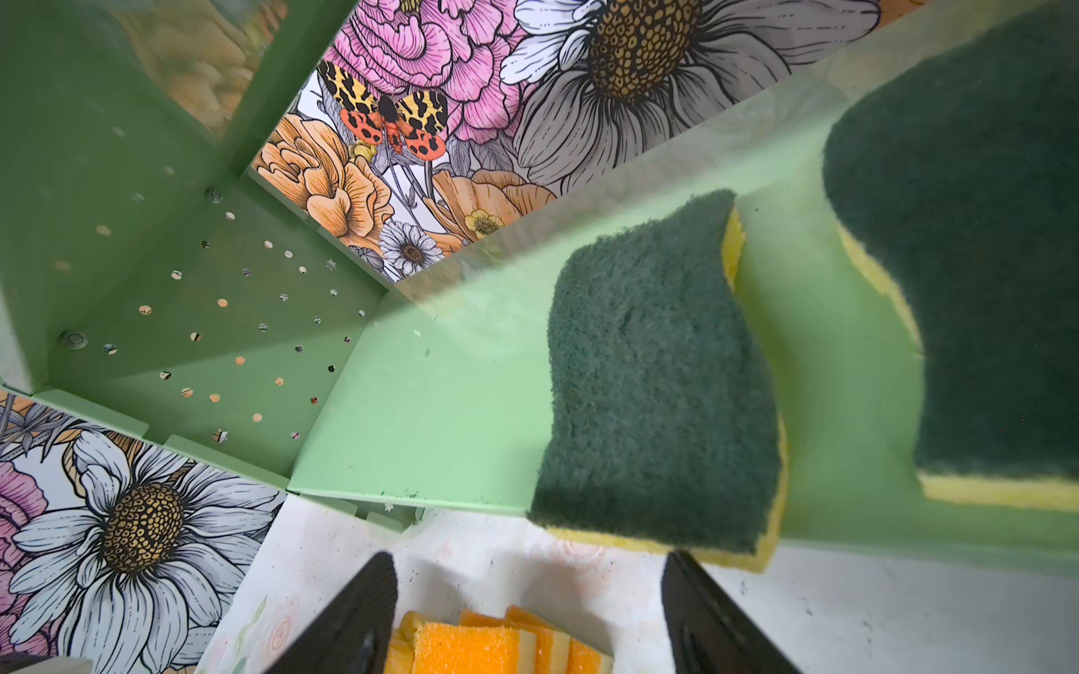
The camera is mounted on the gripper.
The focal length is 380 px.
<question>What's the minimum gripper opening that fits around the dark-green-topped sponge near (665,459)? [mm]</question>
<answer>68 millimetres.</answer>
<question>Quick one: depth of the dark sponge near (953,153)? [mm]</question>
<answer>89 millimetres.</answer>
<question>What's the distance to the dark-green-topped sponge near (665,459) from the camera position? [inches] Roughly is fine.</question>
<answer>4 inches.</answer>
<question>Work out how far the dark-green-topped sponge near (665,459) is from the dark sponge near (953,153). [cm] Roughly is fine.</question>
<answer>10 centimetres.</answer>
